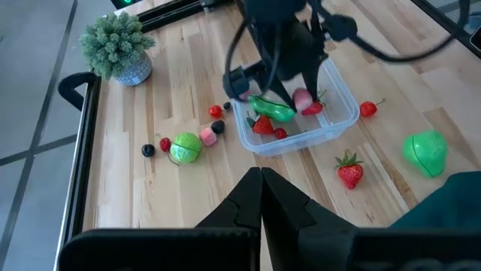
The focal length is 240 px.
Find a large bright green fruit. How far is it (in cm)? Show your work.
Location: (425, 150)
Edge pixels: (415, 166), (441, 134)
Size in pixels = sqrt((441 - 415)**2 + (166 - 134)**2) = 41 px
Actual size ~ 5.3 cm
Distance from the camera = focal length * actual size / size in pixels = 240 * 5.3 / 41 = 31.0 cm
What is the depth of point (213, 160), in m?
0.42
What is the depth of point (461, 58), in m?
0.40
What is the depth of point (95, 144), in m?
0.51
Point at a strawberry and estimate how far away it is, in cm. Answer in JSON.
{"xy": [262, 125], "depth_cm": 41.5}
